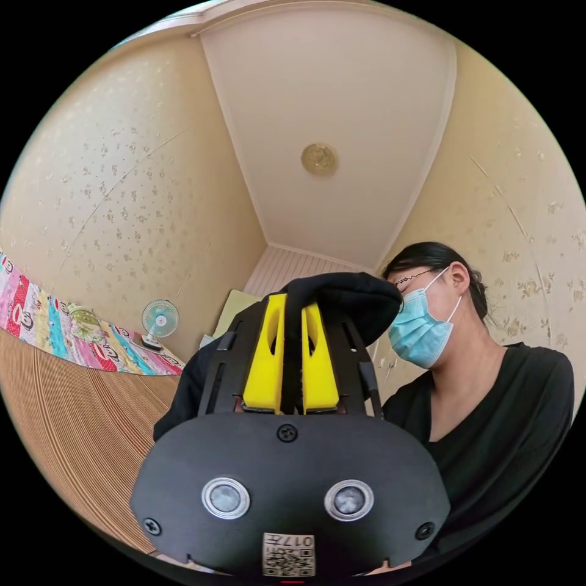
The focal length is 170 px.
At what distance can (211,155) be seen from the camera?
1.725 meters

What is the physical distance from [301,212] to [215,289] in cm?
202.5

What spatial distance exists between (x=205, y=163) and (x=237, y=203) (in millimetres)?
951

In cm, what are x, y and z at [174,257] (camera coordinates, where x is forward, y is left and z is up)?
(185.5, 154.3, 55.1)

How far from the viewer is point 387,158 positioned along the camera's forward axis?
5.014 ft

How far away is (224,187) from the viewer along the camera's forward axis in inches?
86.79

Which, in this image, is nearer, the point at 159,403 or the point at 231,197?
the point at 159,403

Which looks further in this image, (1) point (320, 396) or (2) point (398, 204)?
(2) point (398, 204)

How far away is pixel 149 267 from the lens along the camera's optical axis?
1.544 meters

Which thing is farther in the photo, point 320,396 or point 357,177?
point 357,177

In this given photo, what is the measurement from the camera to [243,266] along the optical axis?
335.8 cm

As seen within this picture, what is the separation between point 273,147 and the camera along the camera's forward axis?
1839 millimetres

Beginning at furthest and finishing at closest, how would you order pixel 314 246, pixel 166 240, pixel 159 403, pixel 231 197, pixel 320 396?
pixel 314 246
pixel 231 197
pixel 166 240
pixel 159 403
pixel 320 396

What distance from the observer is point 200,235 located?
2.155 meters

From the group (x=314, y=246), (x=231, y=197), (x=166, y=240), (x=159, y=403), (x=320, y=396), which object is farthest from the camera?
(x=314, y=246)

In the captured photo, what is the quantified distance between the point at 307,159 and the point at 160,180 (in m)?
1.844

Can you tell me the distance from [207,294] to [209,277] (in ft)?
0.929

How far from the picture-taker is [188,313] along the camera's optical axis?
2.290 m

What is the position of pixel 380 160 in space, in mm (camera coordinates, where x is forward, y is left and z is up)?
(1592, -1073, 1755)

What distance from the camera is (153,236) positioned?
147.4 centimetres

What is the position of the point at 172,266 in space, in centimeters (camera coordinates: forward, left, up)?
(185.6, 157.2, 43.3)

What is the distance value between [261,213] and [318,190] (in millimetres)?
1330

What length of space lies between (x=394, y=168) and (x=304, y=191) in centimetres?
139.7
